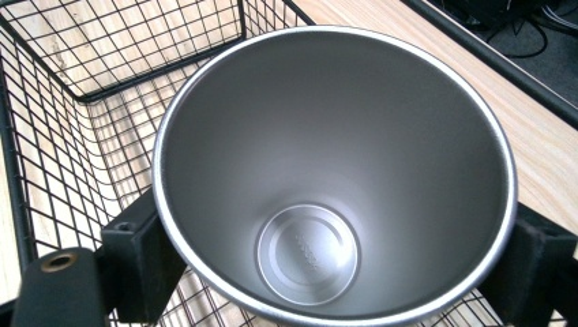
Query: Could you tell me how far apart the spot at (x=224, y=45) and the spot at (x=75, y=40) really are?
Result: 13.6cm
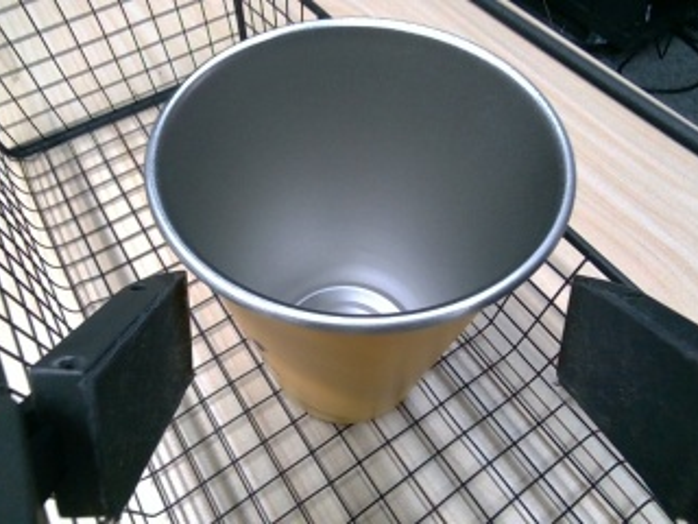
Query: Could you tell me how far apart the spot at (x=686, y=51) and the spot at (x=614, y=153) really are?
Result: 157.5cm
